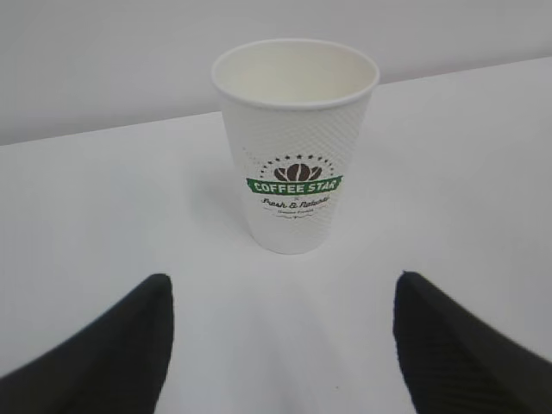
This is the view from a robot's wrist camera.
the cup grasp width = 8.0 cm
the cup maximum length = 12.5 cm
